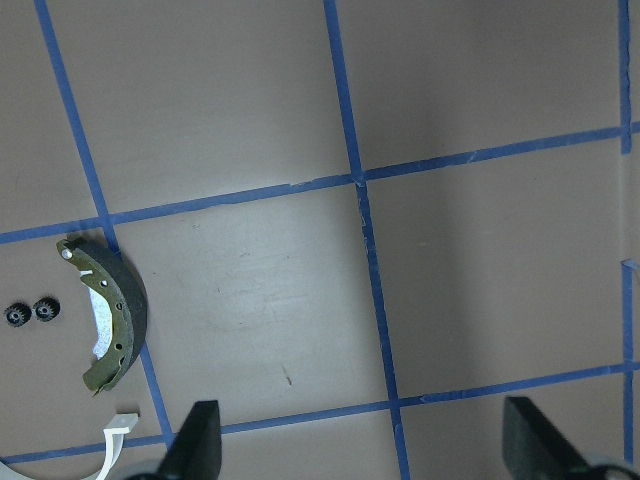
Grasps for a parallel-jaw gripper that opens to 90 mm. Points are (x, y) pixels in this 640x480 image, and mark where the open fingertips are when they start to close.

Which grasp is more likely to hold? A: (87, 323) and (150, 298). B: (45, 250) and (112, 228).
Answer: A

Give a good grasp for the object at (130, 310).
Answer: [[85, 312], [155, 308]]

